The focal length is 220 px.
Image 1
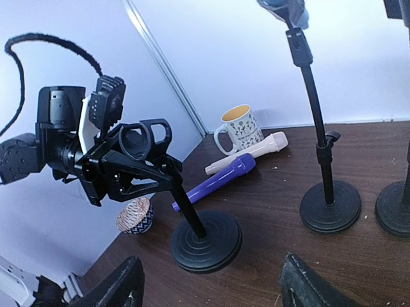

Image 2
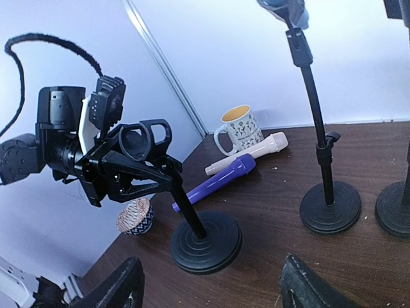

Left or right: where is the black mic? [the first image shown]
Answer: right
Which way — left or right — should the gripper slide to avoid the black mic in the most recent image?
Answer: left
